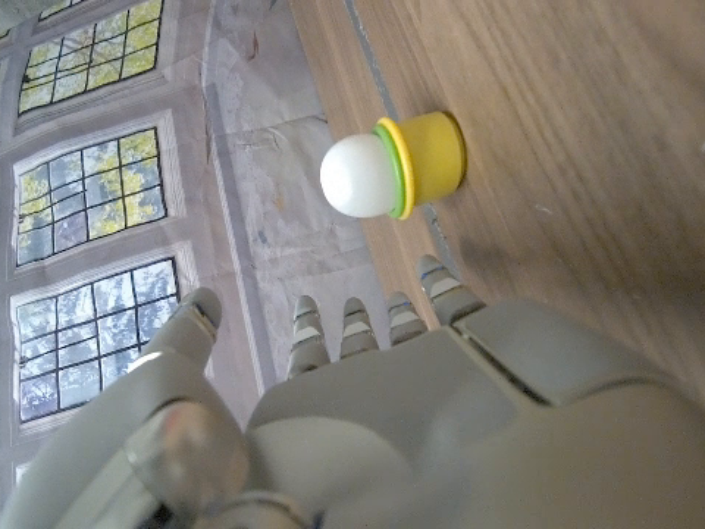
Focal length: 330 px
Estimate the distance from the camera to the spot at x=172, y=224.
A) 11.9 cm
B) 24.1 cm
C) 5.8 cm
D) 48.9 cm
D

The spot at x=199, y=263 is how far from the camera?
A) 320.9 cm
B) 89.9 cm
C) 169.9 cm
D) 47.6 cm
D

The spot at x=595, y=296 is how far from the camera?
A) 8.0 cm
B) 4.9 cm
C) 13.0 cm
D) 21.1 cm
C

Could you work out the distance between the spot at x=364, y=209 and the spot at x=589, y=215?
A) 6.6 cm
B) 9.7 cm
B

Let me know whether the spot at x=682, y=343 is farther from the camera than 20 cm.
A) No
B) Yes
A

